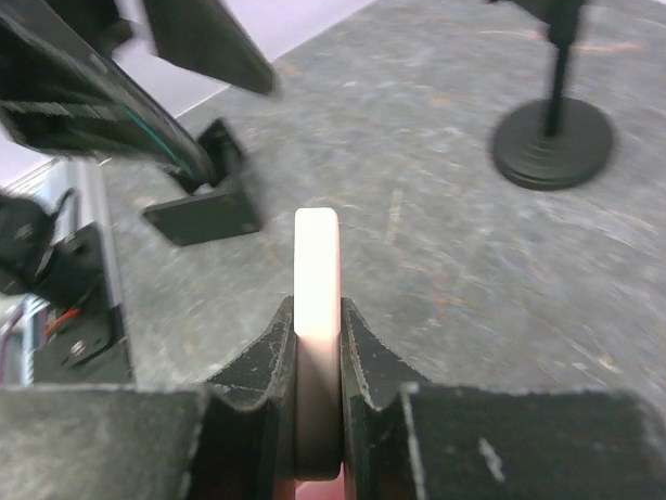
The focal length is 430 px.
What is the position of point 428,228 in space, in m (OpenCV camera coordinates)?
(0.093, -0.021, 0.415)

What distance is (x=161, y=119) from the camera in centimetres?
16.3

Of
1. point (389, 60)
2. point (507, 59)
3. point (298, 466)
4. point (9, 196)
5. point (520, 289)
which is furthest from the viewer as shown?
point (389, 60)

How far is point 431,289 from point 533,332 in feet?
0.292

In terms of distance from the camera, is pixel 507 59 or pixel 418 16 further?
pixel 418 16

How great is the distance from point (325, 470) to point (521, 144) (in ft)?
1.298

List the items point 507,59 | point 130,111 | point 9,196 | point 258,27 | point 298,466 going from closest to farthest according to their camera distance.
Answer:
1. point 298,466
2. point 130,111
3. point 9,196
4. point 507,59
5. point 258,27

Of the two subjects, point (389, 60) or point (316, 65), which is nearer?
point (389, 60)

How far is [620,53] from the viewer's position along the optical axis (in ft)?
1.502

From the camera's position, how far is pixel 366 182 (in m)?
0.468

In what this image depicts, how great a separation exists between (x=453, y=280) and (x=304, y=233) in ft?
0.956

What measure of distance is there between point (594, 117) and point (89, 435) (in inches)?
18.94

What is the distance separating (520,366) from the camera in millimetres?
327

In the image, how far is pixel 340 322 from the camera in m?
0.110

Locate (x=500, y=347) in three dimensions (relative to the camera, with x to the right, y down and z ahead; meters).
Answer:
(0.133, 0.078, 0.338)

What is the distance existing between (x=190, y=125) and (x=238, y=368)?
2.009 feet

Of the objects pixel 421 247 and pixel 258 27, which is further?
pixel 258 27

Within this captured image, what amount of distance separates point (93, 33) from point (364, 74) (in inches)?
16.94

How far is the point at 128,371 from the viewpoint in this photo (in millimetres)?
429

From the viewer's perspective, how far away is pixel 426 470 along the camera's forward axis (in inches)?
1.32

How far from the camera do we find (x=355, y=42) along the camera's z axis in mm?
614

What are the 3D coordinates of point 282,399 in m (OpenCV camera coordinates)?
(-0.009, 0.025, 0.072)

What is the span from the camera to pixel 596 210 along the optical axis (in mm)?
374
